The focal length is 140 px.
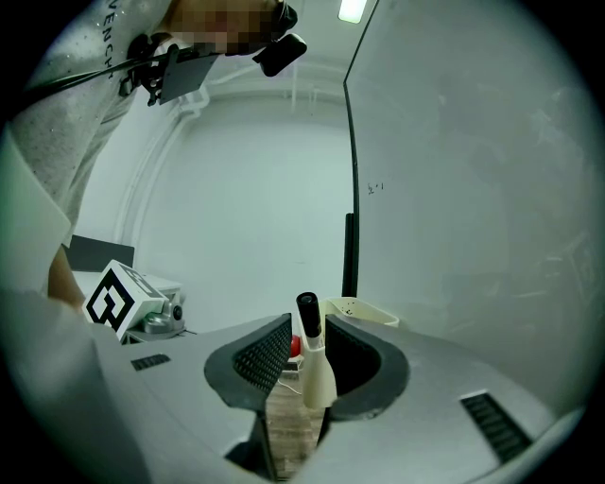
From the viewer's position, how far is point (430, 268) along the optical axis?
4.28 inches

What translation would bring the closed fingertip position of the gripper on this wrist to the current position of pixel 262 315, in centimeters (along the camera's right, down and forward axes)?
(-36.3, 61.2, 107.7)

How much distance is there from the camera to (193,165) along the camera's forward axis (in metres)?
1.32

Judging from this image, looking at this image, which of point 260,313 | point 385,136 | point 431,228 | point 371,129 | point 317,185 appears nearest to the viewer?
point 431,228

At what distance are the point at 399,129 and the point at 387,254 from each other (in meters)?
0.18

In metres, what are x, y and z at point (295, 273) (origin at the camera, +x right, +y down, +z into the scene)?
(-0.070, 0.285, 1.253)

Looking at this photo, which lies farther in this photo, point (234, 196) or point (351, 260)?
point (234, 196)

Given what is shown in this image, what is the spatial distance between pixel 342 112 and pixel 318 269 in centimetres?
211.3

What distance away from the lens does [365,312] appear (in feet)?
0.64

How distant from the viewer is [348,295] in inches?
10.11

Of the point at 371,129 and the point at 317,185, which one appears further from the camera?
the point at 317,185

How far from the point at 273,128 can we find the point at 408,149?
188.1cm

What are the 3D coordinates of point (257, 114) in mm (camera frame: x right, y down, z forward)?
(-599, -1665, 1467)

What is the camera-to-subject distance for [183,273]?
1169 mm

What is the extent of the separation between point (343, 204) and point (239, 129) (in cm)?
157.4

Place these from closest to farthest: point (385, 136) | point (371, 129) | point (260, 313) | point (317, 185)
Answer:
point (385, 136) < point (371, 129) < point (260, 313) < point (317, 185)

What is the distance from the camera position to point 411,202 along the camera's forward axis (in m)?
0.14

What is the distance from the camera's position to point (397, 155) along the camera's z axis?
0.523ft

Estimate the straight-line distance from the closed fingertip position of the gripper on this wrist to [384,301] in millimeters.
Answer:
132

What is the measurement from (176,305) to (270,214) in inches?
48.32

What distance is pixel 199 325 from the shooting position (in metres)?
1.12

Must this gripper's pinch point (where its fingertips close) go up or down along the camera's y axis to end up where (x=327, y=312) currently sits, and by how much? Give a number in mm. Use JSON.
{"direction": "down", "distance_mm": 63}

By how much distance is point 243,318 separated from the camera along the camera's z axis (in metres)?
1.17

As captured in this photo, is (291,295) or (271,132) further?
(271,132)

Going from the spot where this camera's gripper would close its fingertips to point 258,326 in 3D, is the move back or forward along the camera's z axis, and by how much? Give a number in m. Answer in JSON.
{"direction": "back", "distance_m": 0.024}

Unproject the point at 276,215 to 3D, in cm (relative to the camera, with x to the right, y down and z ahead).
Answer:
(-25.0, -24.9, 130.8)

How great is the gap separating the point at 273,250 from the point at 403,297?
1190mm
